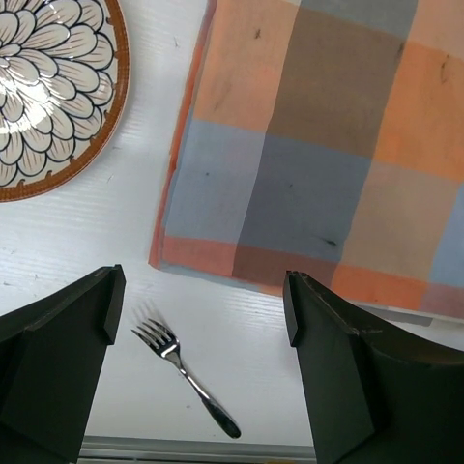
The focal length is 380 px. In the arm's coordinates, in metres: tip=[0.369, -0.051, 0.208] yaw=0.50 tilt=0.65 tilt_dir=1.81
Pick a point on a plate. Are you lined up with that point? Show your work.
Plate: pixel (17, 82)
Spot straight below the gripper: (170, 200)
Error right in the image ≈ -0.112 m
Error up in the image ≈ 0.093 m
Image right, in the arm's axes = (cos(yaw), sin(yaw)) = (cos(0.50), sin(0.50)) = (0.878, 0.479)
Image up, in the arm's axes = (-sin(yaw), cos(yaw)) = (-0.479, 0.878)
Move = error right × image right + error up × image up = -0.112 × (0.878, 0.479) + 0.093 × (-0.479, 0.878) = (-0.143, 0.028) m
New position = tip + move = (0.369, -0.051) + (-0.143, 0.028) = (0.226, -0.023) m
Distance to move = √((-0.143)² + 0.028²) = 0.146 m
Lined up (within 0.02 m)? 0.146 ≥ 0.02, so no
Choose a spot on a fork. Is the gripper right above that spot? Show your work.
Fork: pixel (161, 340)
Spot straight below the gripper: (170, 200)
Error right in the image ≈ -0.012 m
Error up in the image ≈ -0.141 m
Image right, in the arm's axes = (cos(yaw), sin(yaw)) = (cos(0.50), sin(0.50)) = (0.878, 0.479)
Image up, in the arm's axes = (-sin(yaw), cos(yaw)) = (-0.479, 0.878)
Move = error right × image right + error up × image up = -0.012 × (0.878, 0.479) + (-0.141) × (-0.479, 0.878) = (0.057, -0.130) m
New position = tip + move = (0.369, -0.051) + (0.057, -0.130) = (0.426, -0.181) m
Distance to move = √(0.057² + (-0.130)²) = 0.142 m
Lined up (within 0.02 m)? 0.142 ≥ 0.02, so no
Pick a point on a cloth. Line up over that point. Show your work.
Cloth: pixel (348, 150)
Spot straight below the gripper: (170, 200)
Error right in the image ≈ 0.161 m
Error up in the image ≈ 0.042 m
Image right, in the arm's axes = (cos(yaw), sin(yaw)) = (cos(0.50), sin(0.50)) = (0.878, 0.479)
Image up, in the arm's axes = (-sin(yaw), cos(yaw)) = (-0.479, 0.878)
Move = error right × image right + error up × image up = 0.161 × (0.878, 0.479) + 0.042 × (-0.479, 0.878) = (0.121, 0.114) m
New position = tip + move = (0.369, -0.051) + (0.121, 0.114) = (0.490, 0.063) m
Distance to move = √(0.121² + 0.114²) = 0.166 m
Already lined up (within 0.02 m)? 0.166 ≥ 0.02, so no
